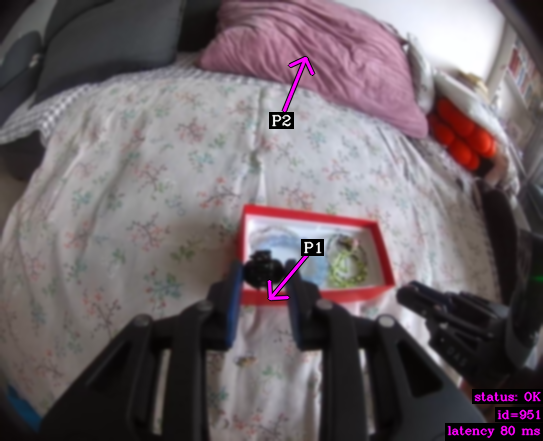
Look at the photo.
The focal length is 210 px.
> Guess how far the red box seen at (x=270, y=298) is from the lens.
18.6cm.
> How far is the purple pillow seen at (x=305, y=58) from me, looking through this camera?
47.1cm.
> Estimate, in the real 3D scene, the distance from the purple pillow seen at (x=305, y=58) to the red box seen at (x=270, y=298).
61.1cm.
